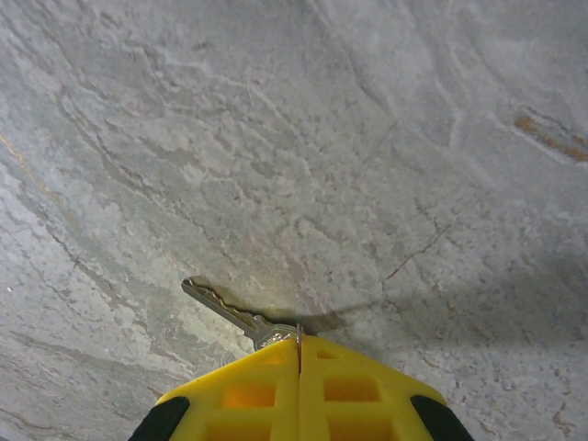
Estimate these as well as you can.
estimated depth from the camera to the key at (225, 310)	9.9 cm
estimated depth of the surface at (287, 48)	6.7 cm
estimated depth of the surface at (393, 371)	7.3 cm
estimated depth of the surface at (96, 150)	8.0 cm
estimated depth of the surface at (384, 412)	6.0 cm
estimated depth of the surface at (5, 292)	10.3 cm
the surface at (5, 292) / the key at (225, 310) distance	6.5 cm
